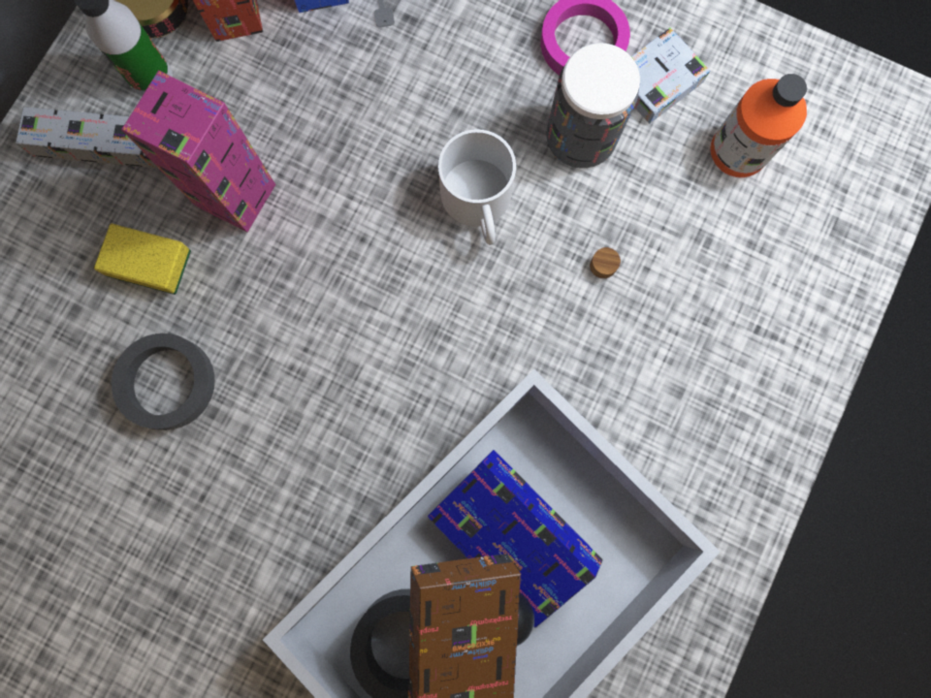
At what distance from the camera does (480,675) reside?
69.8 cm

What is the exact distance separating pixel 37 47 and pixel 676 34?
875 mm

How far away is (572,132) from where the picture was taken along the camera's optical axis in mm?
830

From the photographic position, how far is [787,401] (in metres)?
0.868

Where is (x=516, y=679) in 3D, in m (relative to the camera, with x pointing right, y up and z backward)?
(0.054, -0.350, -0.813)

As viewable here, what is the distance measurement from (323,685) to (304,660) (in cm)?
3.1

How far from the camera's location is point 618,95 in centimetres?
78.3

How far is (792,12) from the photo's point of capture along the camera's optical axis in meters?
1.984

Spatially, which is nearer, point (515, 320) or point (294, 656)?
point (294, 656)

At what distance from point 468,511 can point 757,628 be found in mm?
1232

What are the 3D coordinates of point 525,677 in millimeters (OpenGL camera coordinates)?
(63, -348, -814)

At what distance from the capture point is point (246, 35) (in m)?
0.940

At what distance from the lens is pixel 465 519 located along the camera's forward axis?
0.793 metres

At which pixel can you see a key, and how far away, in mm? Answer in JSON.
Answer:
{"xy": [383, 15], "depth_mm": 943}

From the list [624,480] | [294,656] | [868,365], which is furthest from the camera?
[868,365]

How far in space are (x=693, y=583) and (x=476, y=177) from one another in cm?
51.9

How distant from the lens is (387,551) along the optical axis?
2.740 ft

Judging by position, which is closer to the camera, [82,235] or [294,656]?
[294,656]
